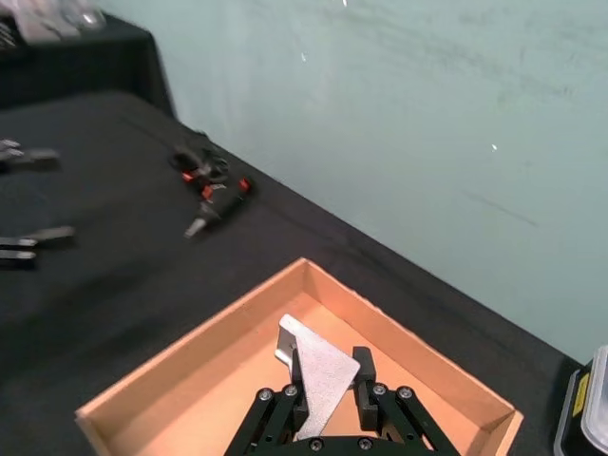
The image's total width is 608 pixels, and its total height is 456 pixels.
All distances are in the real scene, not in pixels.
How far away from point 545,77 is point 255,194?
0.396 metres

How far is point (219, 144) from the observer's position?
1046 millimetres

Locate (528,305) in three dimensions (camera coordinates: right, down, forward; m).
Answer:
(0.375, 0.128, 0.618)

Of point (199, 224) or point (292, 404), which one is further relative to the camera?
point (199, 224)

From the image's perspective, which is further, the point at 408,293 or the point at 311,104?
the point at 311,104

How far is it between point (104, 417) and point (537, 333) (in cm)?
65.8

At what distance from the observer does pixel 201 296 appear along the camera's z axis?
34.9cm

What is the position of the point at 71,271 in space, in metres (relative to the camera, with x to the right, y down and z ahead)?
(-0.222, 0.041, 0.355)

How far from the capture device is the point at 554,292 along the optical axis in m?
0.578

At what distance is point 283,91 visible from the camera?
79.3 centimetres

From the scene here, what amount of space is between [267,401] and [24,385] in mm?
244

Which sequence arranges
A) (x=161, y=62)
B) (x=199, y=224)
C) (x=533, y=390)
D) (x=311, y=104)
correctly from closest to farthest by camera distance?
(x=533, y=390) → (x=199, y=224) → (x=311, y=104) → (x=161, y=62)

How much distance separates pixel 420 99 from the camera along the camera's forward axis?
59.3cm

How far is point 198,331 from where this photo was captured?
0.275 m

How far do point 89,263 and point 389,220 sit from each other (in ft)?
1.775

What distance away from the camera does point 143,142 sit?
54.8 centimetres

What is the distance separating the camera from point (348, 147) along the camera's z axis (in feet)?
2.418
